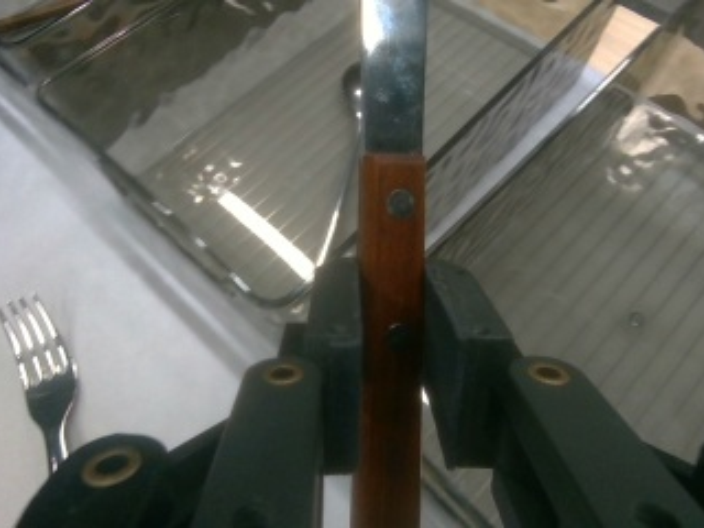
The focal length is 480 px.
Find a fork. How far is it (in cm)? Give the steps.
Location: (45, 361)
Opposite edges: (24, 389), (76, 372)
Span in the image = √((76 - 24)² + (389 - 372)²) = 55 px
True span ≈ 2.5 cm
Distance = focal length × true span / span in the image = 480 × 2.5 / 55 = 21.8 cm
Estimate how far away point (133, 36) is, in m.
0.22
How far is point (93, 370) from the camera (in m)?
0.23
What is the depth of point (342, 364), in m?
0.07
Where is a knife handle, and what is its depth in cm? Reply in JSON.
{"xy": [390, 225], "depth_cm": 8.1}
